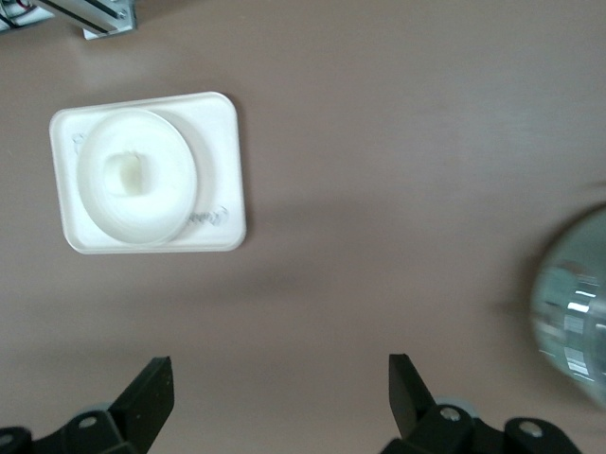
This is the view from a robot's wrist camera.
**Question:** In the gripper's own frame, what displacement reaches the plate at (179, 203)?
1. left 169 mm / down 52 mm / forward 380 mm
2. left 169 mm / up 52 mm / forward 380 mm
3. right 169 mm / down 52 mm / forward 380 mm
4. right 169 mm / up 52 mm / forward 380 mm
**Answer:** 2

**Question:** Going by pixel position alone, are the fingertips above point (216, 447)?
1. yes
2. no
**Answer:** 1

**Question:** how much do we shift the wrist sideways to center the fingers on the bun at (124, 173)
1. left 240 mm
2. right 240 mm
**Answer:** 1

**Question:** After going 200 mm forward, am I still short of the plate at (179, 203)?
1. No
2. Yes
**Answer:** 2

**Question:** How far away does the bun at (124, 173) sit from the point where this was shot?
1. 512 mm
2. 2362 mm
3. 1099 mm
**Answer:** 1

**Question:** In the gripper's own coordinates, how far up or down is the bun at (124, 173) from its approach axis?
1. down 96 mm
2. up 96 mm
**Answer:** 2

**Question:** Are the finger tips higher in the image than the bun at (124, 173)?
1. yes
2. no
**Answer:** 2

